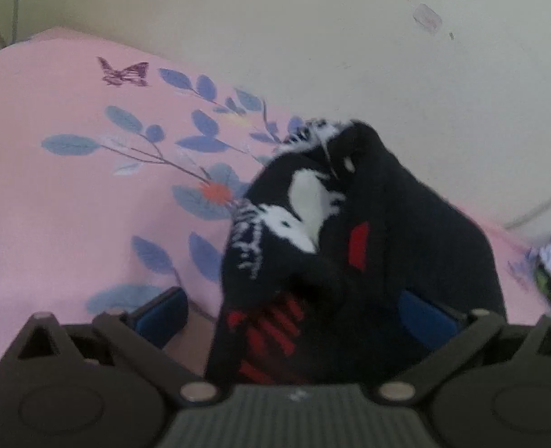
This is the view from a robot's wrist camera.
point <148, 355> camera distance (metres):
0.073
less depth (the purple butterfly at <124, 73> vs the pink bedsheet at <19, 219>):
pink bedsheet
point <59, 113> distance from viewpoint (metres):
0.207
